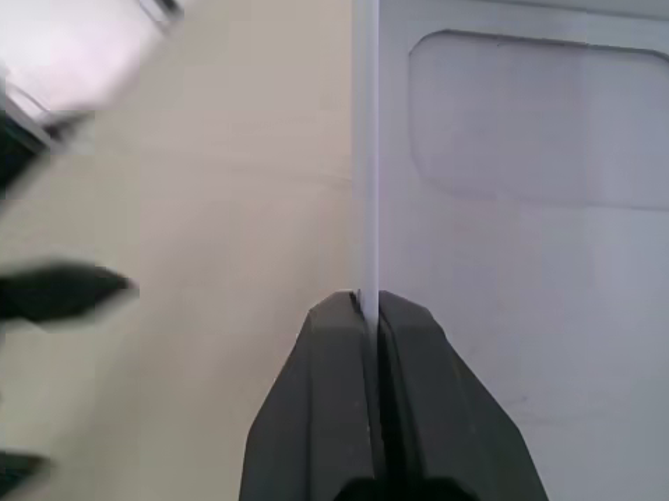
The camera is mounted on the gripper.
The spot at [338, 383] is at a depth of 0.066 metres.
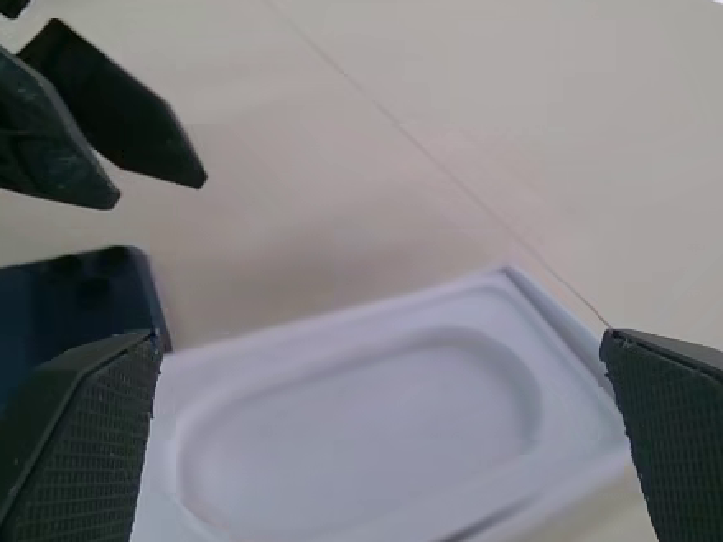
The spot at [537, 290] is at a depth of 0.269 metres.
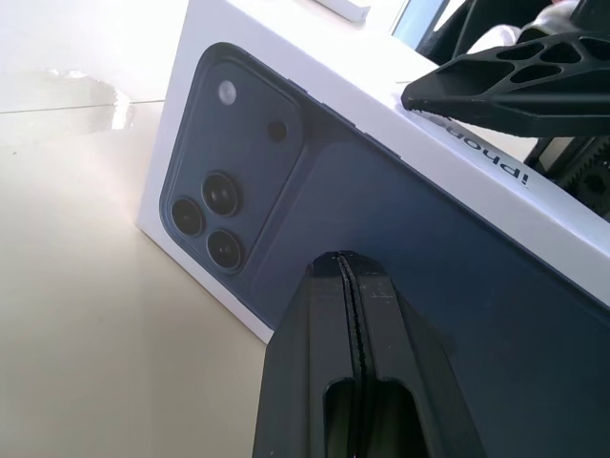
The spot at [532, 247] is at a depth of 0.084 metres.
